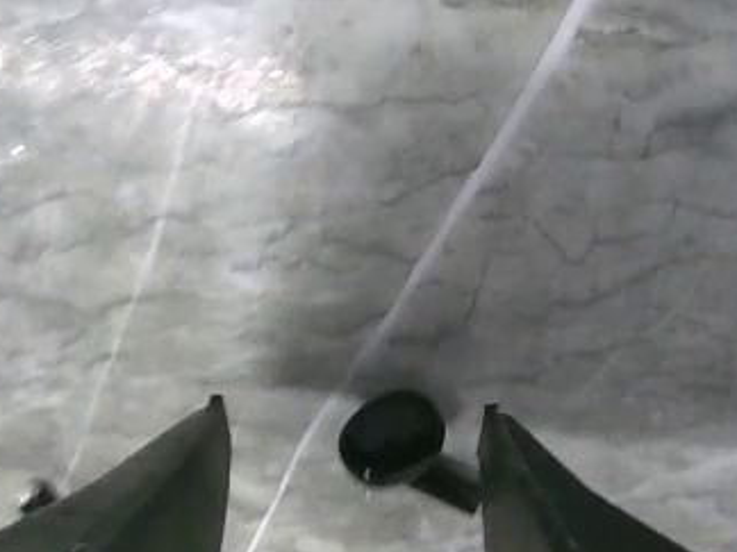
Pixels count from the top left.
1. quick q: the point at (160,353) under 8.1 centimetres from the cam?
no
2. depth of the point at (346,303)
Close to 14.9 centimetres.
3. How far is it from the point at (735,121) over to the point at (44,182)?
Around 10.6 centimetres.
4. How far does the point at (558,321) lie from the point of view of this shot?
That's 14.3 centimetres.
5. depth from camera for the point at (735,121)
About 12.2 centimetres.
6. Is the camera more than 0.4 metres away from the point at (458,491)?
no
